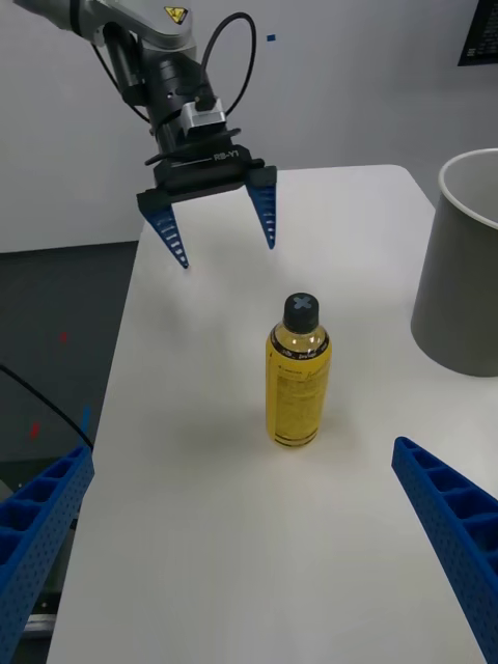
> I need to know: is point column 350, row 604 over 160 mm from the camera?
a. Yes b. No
a.
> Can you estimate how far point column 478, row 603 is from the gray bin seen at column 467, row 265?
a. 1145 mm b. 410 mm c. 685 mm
b.
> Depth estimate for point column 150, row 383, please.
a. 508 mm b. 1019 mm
a.
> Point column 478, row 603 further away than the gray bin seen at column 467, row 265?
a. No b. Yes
a.
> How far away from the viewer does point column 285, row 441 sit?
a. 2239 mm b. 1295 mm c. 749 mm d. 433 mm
d.
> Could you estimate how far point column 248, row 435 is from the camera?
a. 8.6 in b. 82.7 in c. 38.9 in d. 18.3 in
d.
